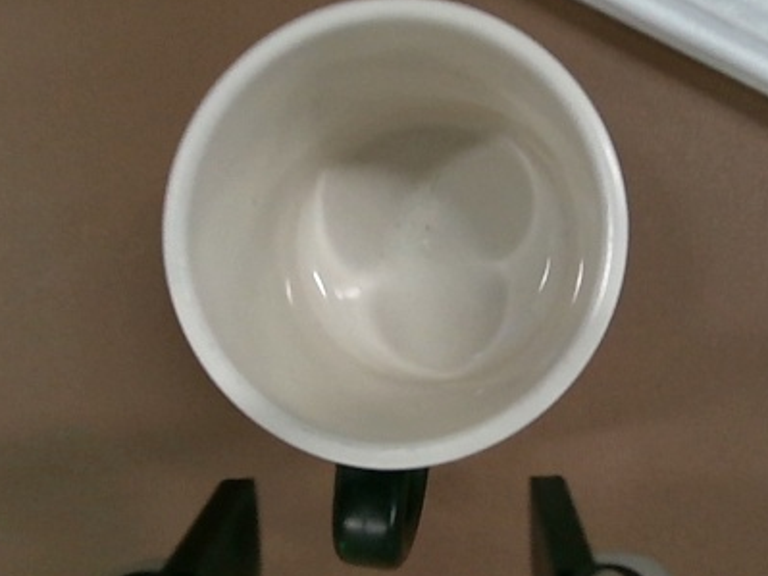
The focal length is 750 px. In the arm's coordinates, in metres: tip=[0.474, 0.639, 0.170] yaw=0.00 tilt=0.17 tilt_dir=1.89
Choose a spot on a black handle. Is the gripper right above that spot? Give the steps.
Black handle: at (382, 523)
Spot straight below the gripper: (406, 476)
Error right in the picture ≈ -0.010 m
Error up in the picture ≈ -0.020 m
Picture right, in the arm's axes = (cos(yaw), sin(yaw)) = (cos(0.00), sin(0.00)) = (1.000, 0.000)
Picture up, in the arm's axes = (-sin(yaw), cos(yaw)) = (0.000, 1.000)
Move = error right × picture right + error up × picture up = -0.010 × (1.000, 0.000) + (-0.020) × (0.000, 1.000) = (-0.010, -0.020) m
New position = tip + move = (0.474, 0.639) + (-0.010, -0.020) = (0.464, 0.619) m
Distance to move = √((-0.010)² + (-0.020)²) = 0.022 m
Lined up (within 0.02 m)? 0.022 ≥ 0.02, so no
